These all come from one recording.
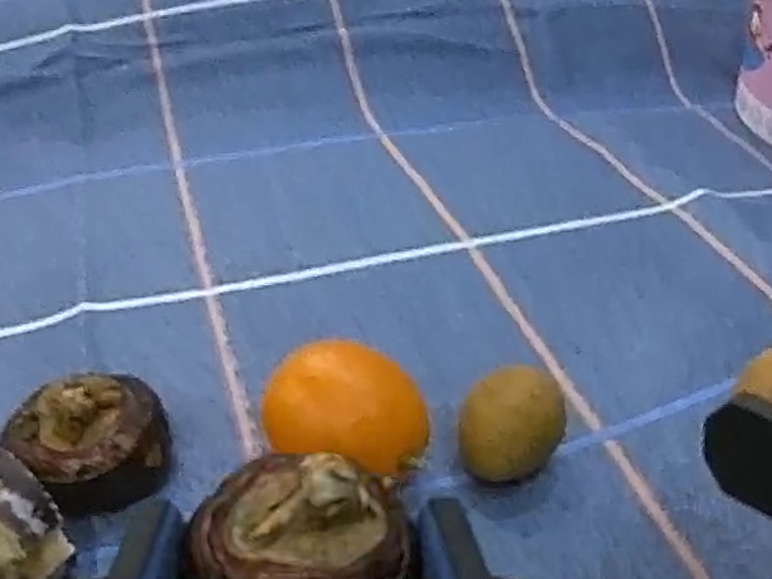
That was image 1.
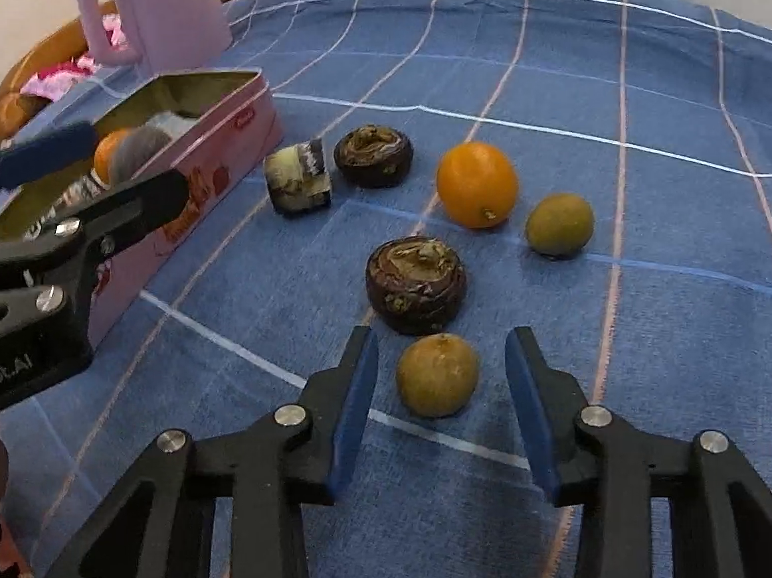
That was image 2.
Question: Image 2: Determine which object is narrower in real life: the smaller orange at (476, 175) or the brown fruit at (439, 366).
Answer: the brown fruit

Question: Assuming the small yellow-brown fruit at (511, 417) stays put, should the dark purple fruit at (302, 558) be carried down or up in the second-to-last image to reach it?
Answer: up

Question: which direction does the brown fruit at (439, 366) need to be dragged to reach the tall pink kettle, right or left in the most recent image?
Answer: left

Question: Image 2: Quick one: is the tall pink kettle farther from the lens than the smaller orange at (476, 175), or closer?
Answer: farther

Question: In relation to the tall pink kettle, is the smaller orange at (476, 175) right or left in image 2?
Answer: right

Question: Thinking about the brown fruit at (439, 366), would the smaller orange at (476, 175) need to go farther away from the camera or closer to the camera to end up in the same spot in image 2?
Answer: closer

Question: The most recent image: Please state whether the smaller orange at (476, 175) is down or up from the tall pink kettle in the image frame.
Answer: down

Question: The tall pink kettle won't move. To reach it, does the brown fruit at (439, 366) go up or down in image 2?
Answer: up

